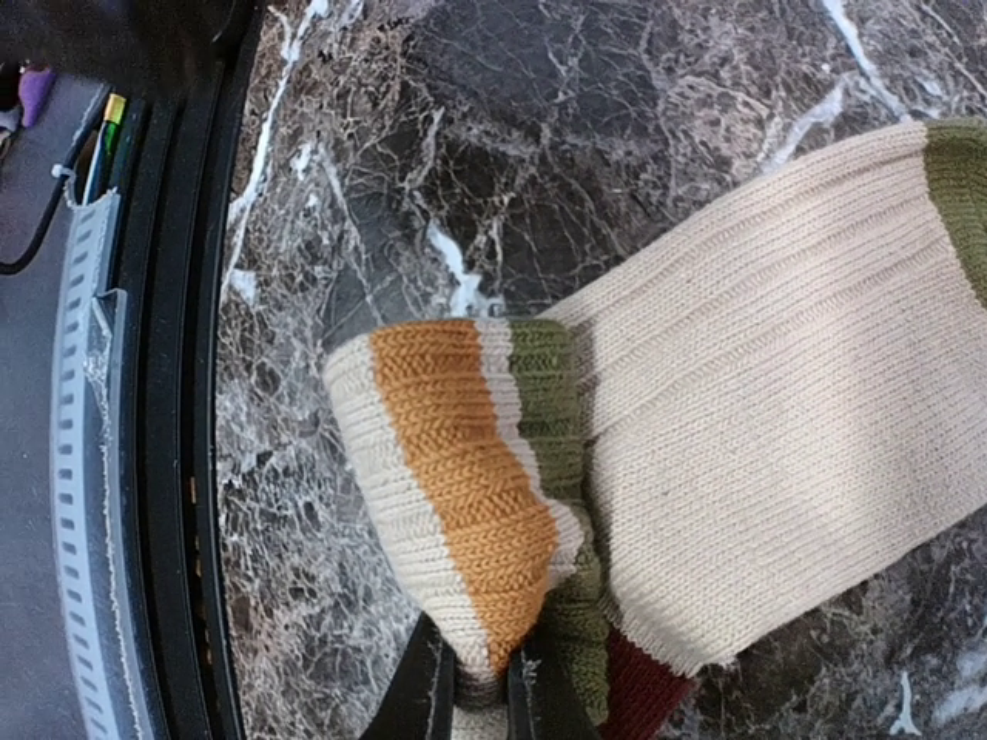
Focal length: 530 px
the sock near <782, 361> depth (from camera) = 85 mm
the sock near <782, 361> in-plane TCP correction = Right by 54 mm, up by 52 mm
